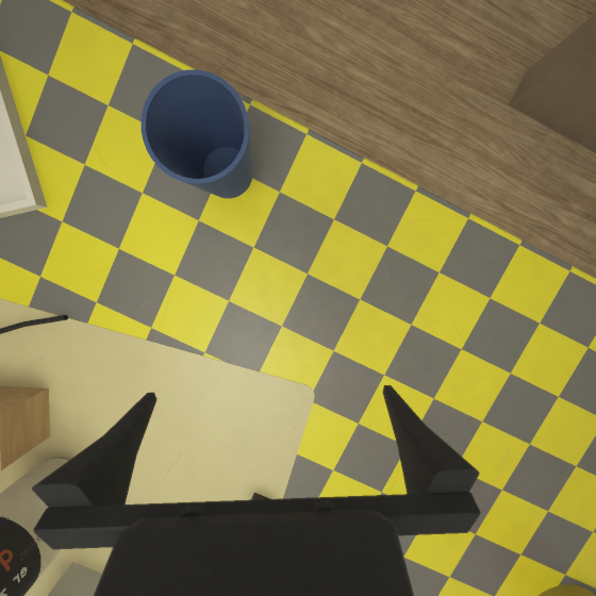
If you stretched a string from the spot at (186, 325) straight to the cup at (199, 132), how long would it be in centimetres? 17.0
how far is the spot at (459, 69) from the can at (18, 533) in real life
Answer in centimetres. 145.8
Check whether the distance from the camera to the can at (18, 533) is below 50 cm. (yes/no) yes
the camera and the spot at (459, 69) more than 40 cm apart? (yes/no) yes
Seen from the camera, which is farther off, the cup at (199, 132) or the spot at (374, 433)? spot at (374, 433)
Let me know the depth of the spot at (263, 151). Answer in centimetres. 27.3
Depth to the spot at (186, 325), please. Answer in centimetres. 29.0
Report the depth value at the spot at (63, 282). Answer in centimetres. 28.4
